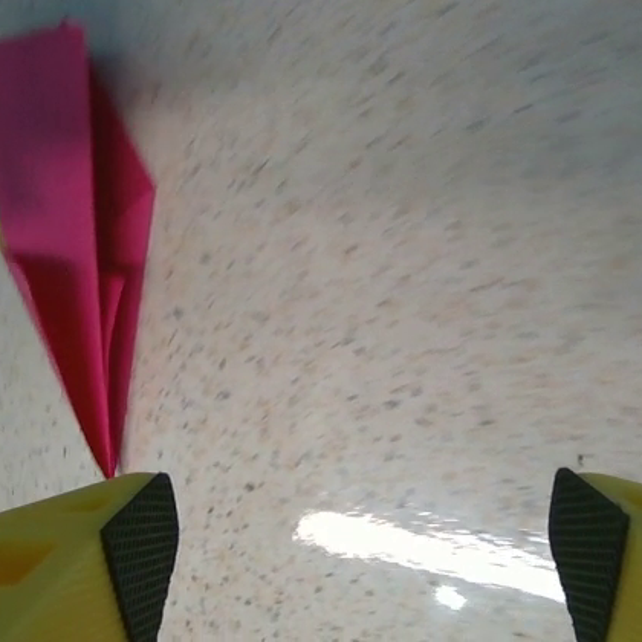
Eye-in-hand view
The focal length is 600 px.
| length estimate for the paper near (75, 191) (centimetres) | 18 |
| the paper near (75, 191) observed depth (centimetres) | 24 |
